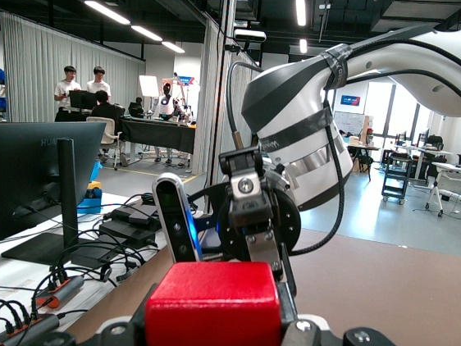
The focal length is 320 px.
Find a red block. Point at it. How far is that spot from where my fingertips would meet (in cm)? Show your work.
Where the fingertips would meet: at (220, 299), depth ~ 16.4 cm
Red block: at (213, 312), depth ~ 11.3 cm
Forward = object depth - fingertip depth = 11.3 - 16.4 = -5.1 cm
Right of the fingertips ~ 0.1 cm
Down from the fingertips ~ -1.4 cm
Total distance = sqrt(forward**2 + right**2 + down**2) = sqrt((-5.1)**2 + 0.1**2 + (-1.4)**2) = 5.3 cm
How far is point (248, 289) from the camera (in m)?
0.125
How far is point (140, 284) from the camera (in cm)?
82.1
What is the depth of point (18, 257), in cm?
87.5
